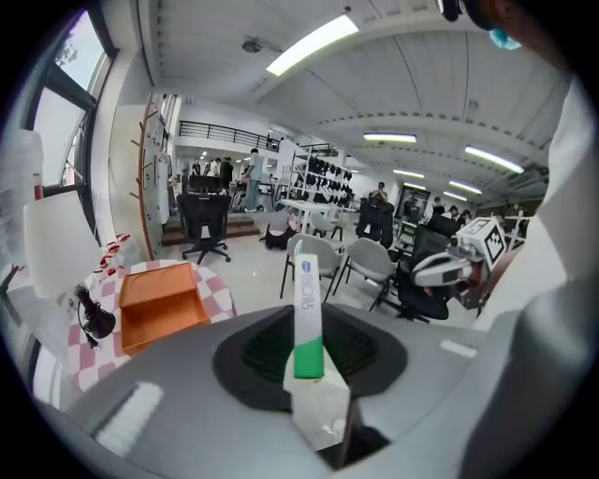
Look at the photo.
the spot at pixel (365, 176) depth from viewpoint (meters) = 4.85
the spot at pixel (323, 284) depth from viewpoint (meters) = 1.65
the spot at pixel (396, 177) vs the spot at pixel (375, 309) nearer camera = spot at pixel (375, 309)
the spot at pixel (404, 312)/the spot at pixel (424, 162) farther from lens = spot at pixel (424, 162)
